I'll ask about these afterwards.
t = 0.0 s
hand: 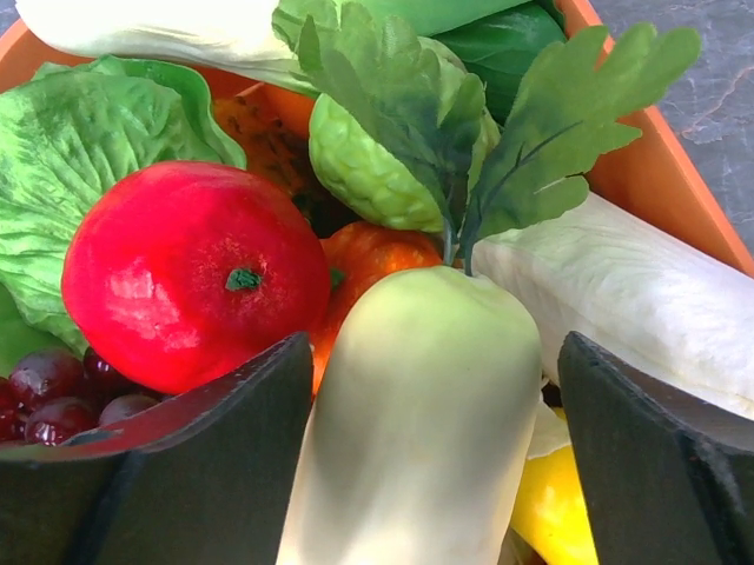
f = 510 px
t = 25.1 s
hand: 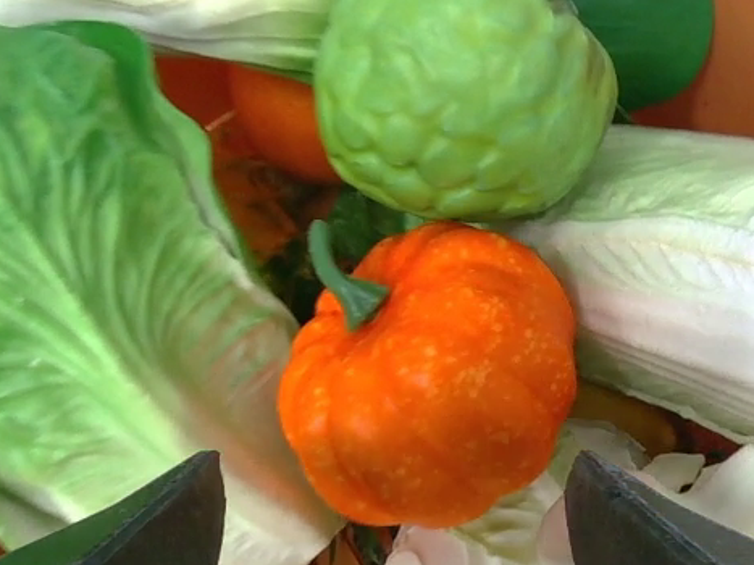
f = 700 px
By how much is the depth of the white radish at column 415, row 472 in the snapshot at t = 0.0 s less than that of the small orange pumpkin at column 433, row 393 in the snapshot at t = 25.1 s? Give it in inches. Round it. 1 in
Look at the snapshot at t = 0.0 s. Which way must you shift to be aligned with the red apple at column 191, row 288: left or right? left
